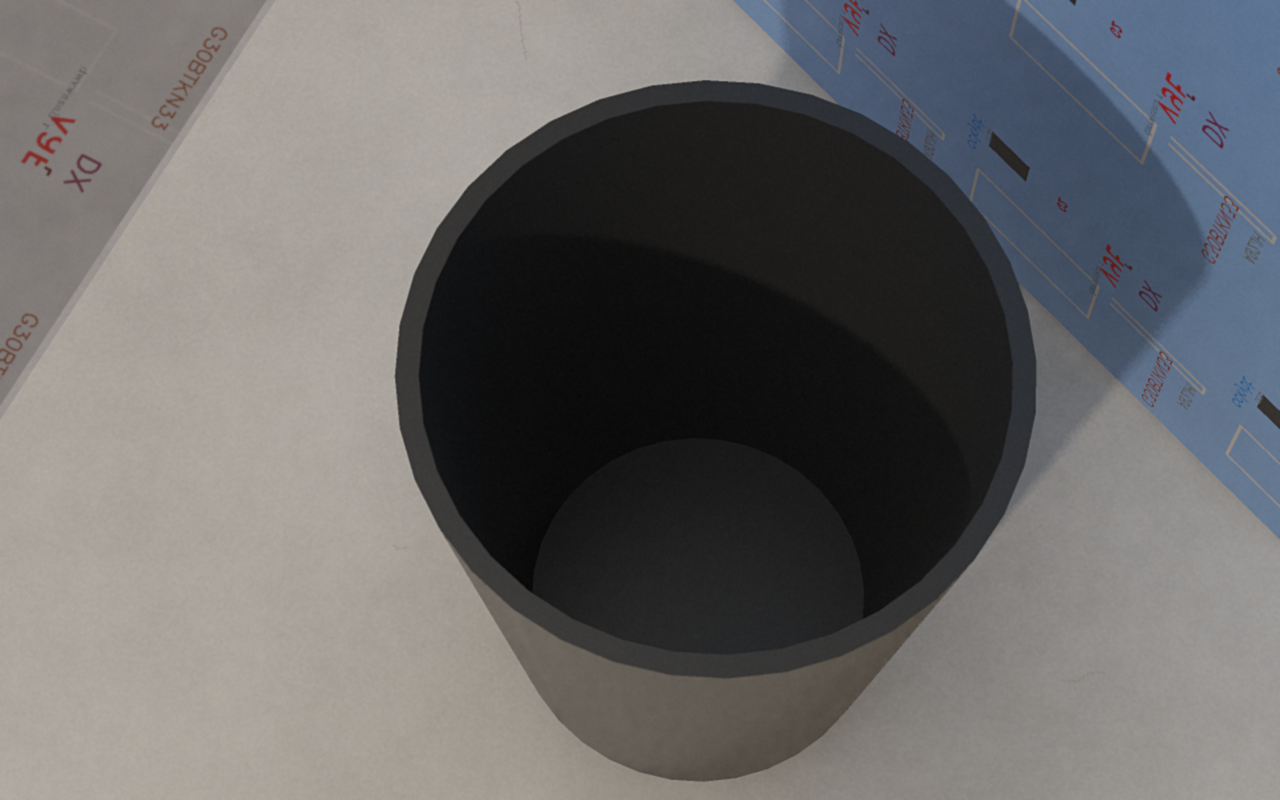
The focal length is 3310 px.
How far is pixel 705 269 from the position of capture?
1.526 ft

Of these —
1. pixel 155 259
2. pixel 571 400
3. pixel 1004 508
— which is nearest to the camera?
pixel 1004 508

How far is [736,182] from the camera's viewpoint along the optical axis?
444mm

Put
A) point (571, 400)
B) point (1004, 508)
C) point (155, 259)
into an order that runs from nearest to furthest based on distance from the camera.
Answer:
point (1004, 508)
point (571, 400)
point (155, 259)

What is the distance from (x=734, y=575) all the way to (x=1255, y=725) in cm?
8.2

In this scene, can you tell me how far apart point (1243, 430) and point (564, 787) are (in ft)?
0.375

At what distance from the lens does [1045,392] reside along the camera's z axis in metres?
0.518

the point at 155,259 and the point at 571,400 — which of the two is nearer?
the point at 571,400

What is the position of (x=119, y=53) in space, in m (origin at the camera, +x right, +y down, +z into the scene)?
(-0.246, -0.164, 1.565)

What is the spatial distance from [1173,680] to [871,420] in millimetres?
66

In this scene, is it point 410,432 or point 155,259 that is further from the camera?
point 155,259

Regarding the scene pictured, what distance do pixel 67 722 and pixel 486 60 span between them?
0.416 ft

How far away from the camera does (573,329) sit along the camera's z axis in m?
0.468

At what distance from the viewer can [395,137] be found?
20.97 inches

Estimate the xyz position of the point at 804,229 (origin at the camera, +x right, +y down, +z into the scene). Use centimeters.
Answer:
(2.2, -2.3, 45.0)

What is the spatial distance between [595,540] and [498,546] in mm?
38

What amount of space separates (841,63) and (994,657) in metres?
0.097

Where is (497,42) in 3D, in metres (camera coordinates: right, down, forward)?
(-0.023, -0.058, 0.539)

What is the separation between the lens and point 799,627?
0.499 metres

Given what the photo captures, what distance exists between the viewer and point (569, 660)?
1.361 feet

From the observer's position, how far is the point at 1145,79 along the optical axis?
44.0 cm

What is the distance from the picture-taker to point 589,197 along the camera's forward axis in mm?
441

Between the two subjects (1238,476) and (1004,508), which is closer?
(1004,508)
